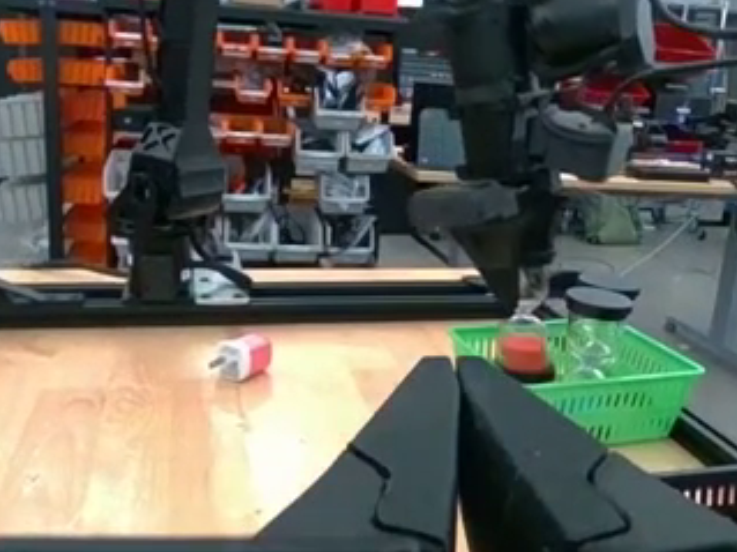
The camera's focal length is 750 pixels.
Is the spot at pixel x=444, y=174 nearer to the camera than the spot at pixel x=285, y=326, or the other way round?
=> the spot at pixel x=285, y=326
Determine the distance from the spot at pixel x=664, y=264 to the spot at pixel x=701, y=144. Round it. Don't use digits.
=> one hundred twenty-five centimetres
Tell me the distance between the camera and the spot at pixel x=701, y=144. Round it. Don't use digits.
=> three hundred nine centimetres
